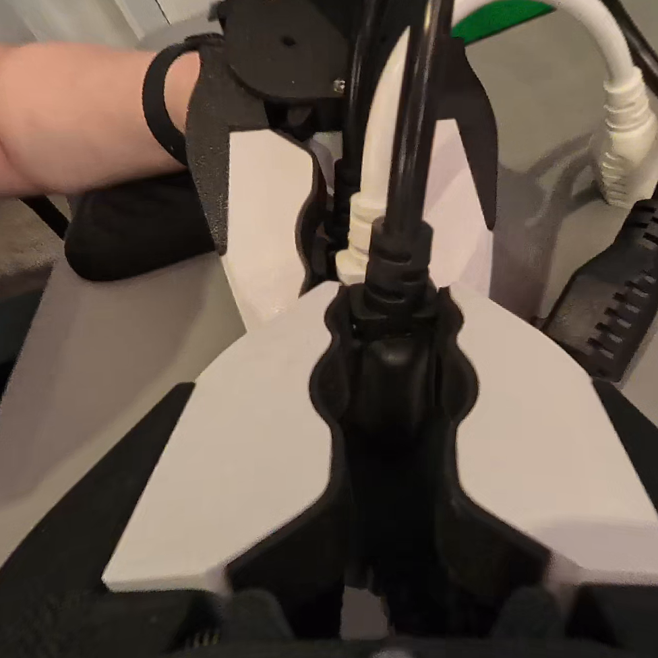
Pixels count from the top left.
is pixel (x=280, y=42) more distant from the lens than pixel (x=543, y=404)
Yep
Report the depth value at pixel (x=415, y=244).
About 118 mm
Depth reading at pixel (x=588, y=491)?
About 70 mm
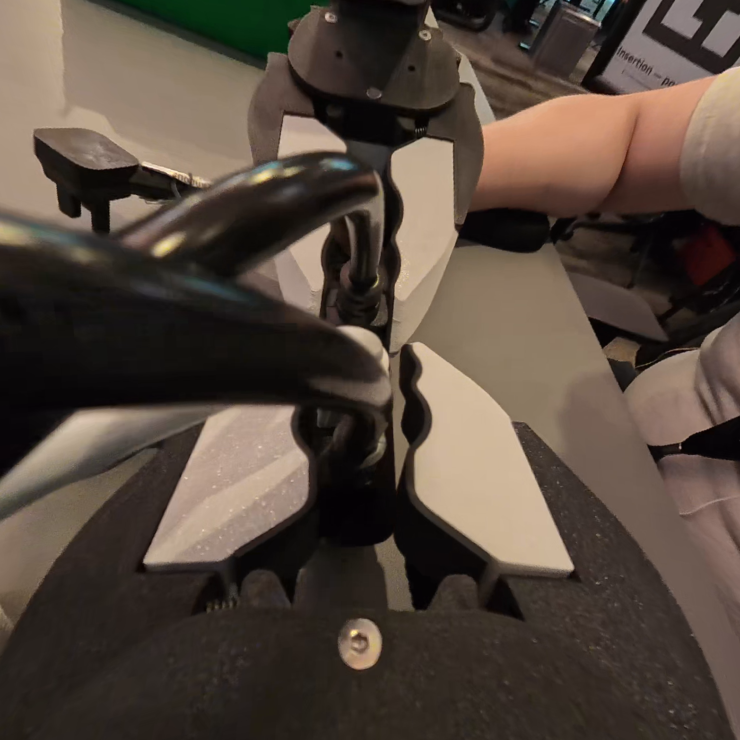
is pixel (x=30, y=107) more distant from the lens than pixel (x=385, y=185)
Yep
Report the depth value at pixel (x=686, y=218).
About 1745 mm
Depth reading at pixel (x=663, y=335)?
About 559 mm
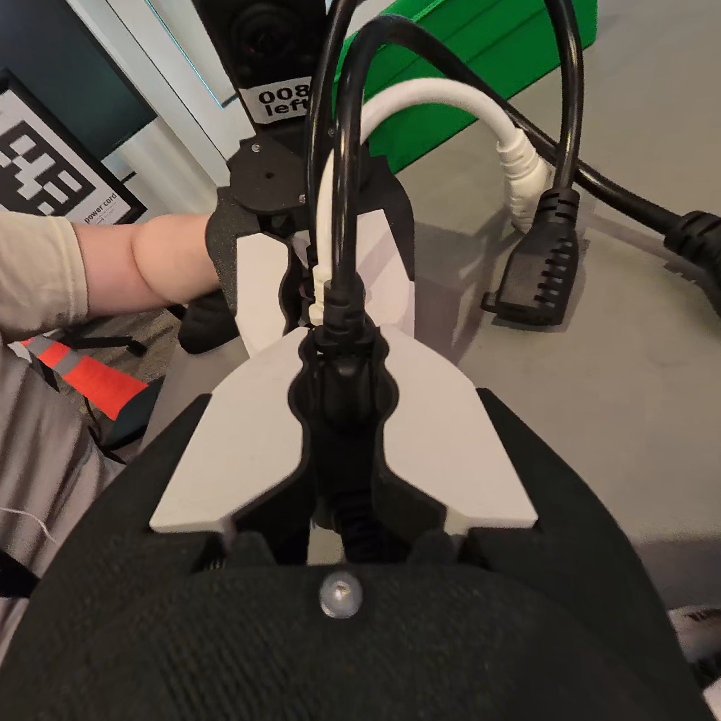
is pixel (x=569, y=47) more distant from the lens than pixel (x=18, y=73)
Nope
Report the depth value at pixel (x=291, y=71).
About 146 mm
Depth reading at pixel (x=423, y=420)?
About 86 mm
